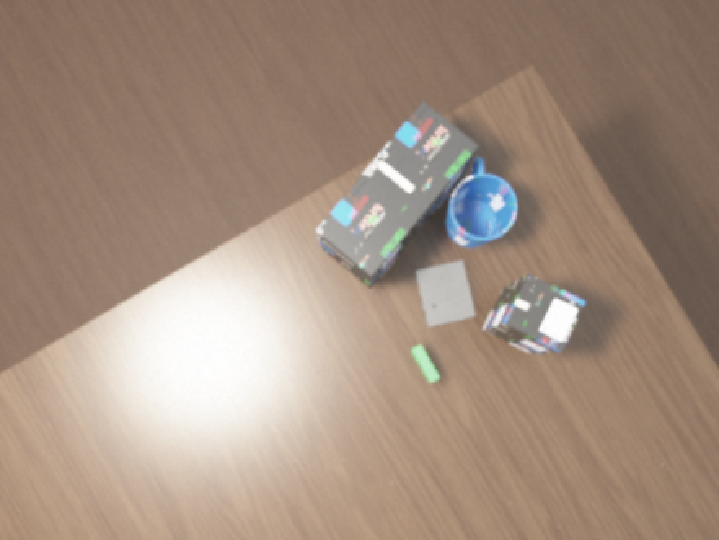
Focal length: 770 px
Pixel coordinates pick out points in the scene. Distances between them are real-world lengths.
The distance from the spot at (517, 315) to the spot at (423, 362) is 19.1 cm.
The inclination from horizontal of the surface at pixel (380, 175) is 0 deg.
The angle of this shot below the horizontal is 83 deg.
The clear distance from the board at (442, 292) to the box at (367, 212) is 3.5 cm.
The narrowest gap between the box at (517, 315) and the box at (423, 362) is 9.5 cm.
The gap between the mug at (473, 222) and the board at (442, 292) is 2.1 cm.
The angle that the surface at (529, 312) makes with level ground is 0 deg.
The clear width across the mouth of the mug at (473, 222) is 8.6 cm.
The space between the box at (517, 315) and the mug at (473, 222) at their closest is 6.5 cm.
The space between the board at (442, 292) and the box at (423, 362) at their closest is 3.0 cm.
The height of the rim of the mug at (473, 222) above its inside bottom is 11.5 cm.
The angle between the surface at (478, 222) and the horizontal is 0 deg.
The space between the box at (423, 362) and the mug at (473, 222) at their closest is 16.2 cm.
